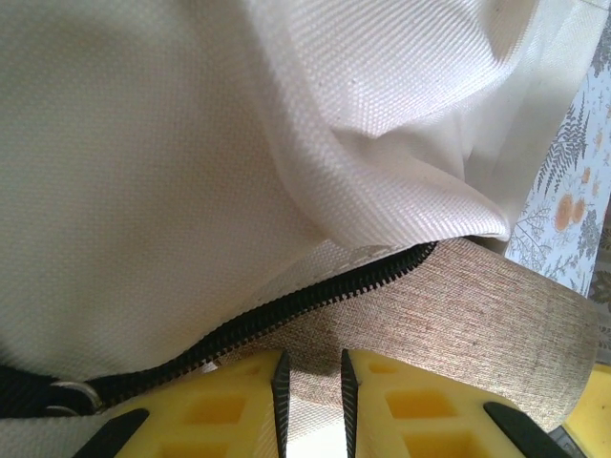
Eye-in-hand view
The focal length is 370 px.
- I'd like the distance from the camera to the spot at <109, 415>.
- 6.7 centimetres.
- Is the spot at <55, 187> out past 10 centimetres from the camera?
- No.
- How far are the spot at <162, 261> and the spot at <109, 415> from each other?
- 2.9 centimetres.
